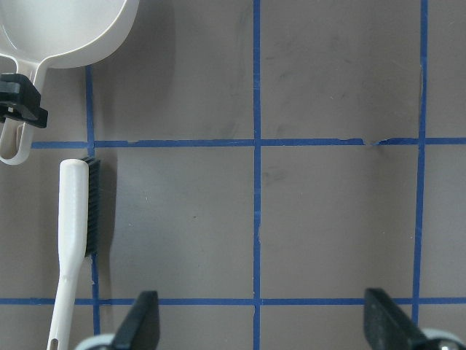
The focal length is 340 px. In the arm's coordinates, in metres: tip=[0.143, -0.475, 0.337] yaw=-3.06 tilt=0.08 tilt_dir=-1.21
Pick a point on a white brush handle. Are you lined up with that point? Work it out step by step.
White brush handle: pixel (73, 196)
Going straight down, the gripper lands at: (249, 211)
Gap right in the image ~ -0.232 m
Gap up in the image ~ 0.029 m
Image right, in the arm's axes = (cos(yaw), sin(yaw)) = (cos(-3.06), sin(-3.06)) = (-0.997, -0.082)
Image up, in the arm's axes = (-sin(yaw), cos(yaw)) = (0.082, -0.997)
Move = gap right * image right + gap up * image up = -0.232 * (-0.997, -0.082) + 0.029 * (0.082, -0.997) = (0.234, -0.010) m
Target = tip + move = (0.143, -0.475) + (0.234, -0.010) = (0.377, -0.485) m
Length of the move = sqrt(0.234**2 + (-0.010)**2) = 0.234 m
Lined up (within 0.02 m)? 0.234 >= 0.02, so no
